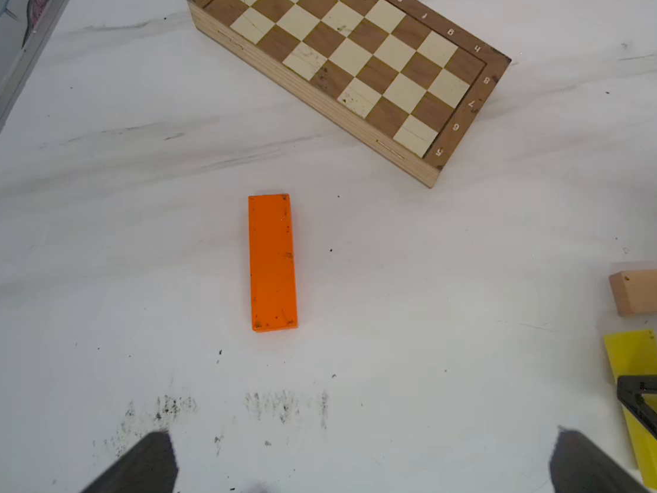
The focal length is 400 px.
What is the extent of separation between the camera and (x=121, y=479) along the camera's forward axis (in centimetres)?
8.3

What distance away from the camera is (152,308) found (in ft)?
0.924

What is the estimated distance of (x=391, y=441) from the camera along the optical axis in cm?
25.7

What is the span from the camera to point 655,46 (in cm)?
35.4

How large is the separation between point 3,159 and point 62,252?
85 mm

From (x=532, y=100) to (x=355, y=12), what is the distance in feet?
0.557

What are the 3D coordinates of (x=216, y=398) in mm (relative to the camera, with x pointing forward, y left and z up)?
(265, 70, -90)

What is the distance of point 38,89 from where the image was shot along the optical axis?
12.94 inches

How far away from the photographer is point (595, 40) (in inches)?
13.96

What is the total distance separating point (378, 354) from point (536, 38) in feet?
1.024

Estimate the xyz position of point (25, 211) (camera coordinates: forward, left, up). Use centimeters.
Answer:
(30.0, 21.0, 2.4)

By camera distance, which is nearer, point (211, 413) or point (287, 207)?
point (211, 413)

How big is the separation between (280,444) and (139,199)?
0.189 metres

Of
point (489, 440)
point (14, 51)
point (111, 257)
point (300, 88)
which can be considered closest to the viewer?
point (489, 440)

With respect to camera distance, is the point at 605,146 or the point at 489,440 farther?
the point at 605,146

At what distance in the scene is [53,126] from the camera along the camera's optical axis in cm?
32.0

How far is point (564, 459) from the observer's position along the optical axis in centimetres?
8.9

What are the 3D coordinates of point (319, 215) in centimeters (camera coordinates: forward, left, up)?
(30.1, 0.5, 2.3)

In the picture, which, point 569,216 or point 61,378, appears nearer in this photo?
point 61,378

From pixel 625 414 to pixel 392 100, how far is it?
0.854 ft

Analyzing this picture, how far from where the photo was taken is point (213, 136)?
1.047 feet

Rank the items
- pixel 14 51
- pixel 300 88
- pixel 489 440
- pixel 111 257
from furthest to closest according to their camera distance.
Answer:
pixel 14 51, pixel 300 88, pixel 111 257, pixel 489 440

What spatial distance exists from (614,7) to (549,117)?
15.8 centimetres
